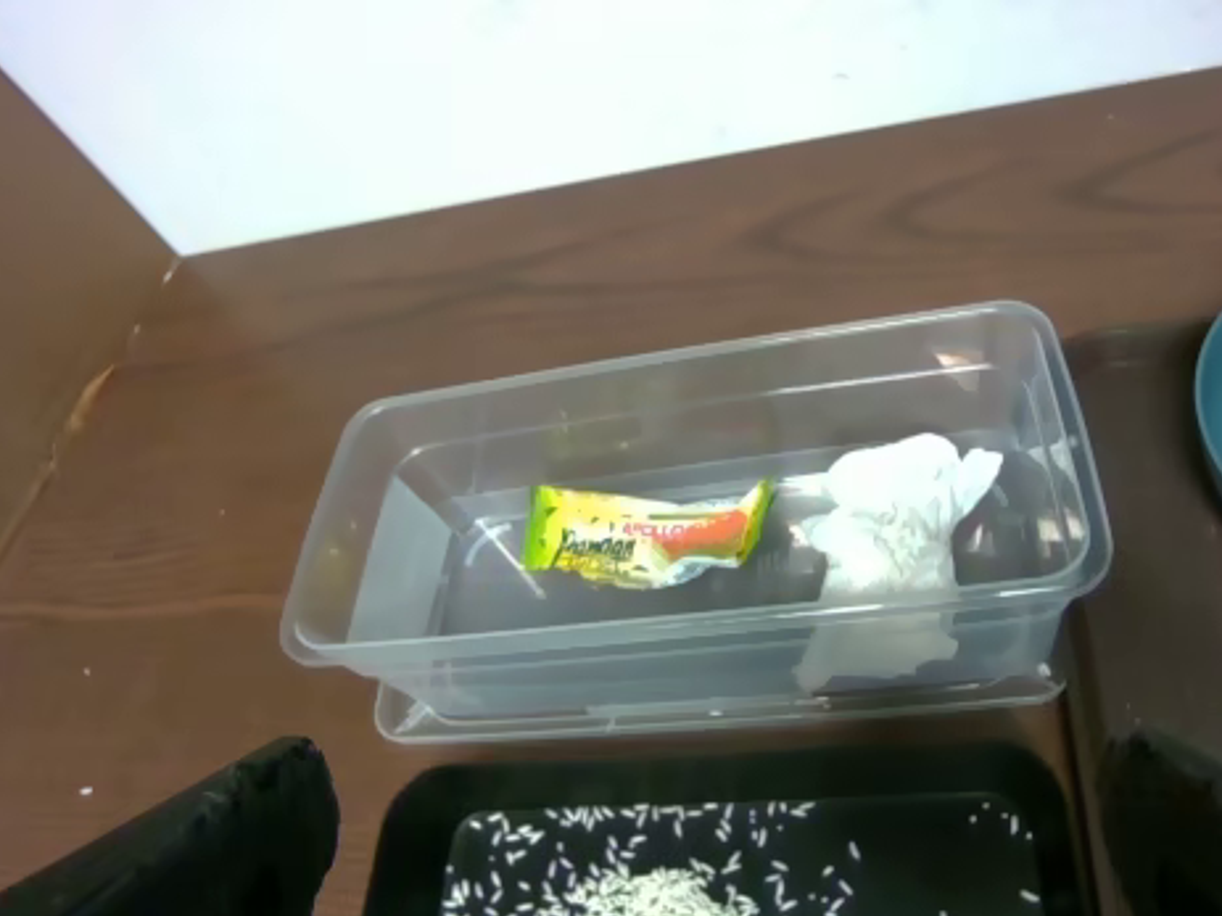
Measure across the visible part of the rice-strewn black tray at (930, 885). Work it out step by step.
True span ≈ 28.2 cm
Edge pixels: (378, 846), (1070, 846)
Span in pixels = 1070 - 378 = 692 px
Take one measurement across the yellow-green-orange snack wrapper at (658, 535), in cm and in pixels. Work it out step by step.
True span ≈ 11.9 cm
Edge pixels: (525, 538), (758, 533)
Span in pixels = √((758 - 525)² + (538 - 533)²) = 233 px
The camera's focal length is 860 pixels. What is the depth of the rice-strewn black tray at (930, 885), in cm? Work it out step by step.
Distance = focal length · true span / span in pixels = 860 · 28.2 / 692 = 35.0 cm
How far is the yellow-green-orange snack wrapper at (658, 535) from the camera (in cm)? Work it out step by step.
Distance = focal length · true span / span in pixels = 860 · 11.9 / 233 = 43.9 cm
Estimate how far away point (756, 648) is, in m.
0.33
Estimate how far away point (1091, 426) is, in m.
0.42
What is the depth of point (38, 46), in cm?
59.7
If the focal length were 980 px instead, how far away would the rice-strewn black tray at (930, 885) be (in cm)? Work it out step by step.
Distance = focal length · true span / span in pixels = 980 · 28.2 / 692 = 39.9 cm
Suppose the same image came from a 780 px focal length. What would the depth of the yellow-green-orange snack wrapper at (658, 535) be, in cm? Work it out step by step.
Distance = focal length · true span / span in pixels = 780 · 11.9 / 233 = 39.8 cm
